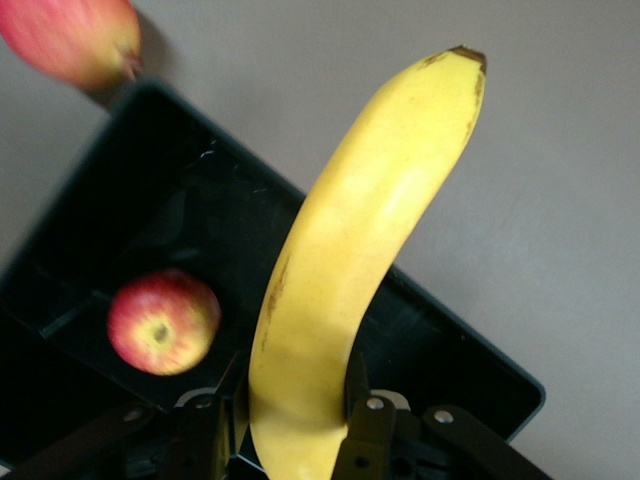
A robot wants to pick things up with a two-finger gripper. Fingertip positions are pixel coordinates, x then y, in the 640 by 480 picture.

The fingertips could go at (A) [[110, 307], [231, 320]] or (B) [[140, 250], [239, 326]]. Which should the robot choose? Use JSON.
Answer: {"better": "A", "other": "slips"}

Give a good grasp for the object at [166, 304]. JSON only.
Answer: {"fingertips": [[119, 276], [220, 349]]}

